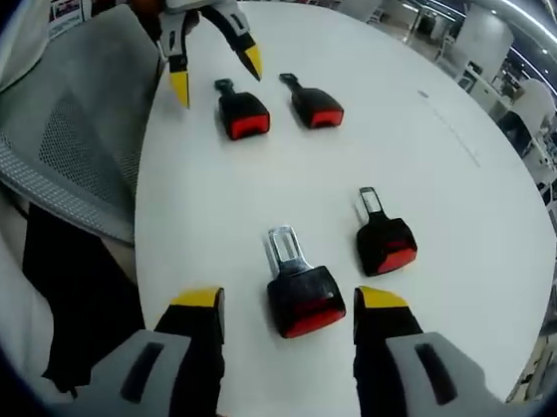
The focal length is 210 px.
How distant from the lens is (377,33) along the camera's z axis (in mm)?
667

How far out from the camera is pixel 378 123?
1.011 feet

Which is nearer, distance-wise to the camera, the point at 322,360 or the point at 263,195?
the point at 322,360

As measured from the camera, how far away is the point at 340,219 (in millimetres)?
203

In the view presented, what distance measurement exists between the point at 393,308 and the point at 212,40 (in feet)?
2.202

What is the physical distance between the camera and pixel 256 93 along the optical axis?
299 mm

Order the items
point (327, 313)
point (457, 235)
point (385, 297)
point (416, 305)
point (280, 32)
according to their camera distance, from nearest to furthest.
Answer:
point (385, 297) → point (327, 313) → point (416, 305) → point (457, 235) → point (280, 32)

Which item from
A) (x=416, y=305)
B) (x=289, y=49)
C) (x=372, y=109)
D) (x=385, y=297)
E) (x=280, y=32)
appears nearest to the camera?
(x=385, y=297)

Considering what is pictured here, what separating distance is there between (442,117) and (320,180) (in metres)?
0.465

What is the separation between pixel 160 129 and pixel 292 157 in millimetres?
180

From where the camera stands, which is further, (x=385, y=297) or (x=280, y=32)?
(x=280, y=32)

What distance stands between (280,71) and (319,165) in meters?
0.244

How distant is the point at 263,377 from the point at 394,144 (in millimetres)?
341

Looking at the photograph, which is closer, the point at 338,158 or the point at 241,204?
the point at 241,204

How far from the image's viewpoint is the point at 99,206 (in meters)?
0.150

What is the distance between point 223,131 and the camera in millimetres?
246

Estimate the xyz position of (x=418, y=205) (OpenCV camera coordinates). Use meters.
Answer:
(0.181, -0.003, 0.230)

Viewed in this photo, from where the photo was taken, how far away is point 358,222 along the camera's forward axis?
0.204m

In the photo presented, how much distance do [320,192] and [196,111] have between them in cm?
20.6

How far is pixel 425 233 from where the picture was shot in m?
0.209

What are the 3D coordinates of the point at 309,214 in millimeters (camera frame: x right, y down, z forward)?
(30, 6, 202)

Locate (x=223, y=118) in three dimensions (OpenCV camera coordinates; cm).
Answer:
(-6.7, -10.9, 23.5)

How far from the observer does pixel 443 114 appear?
396 mm
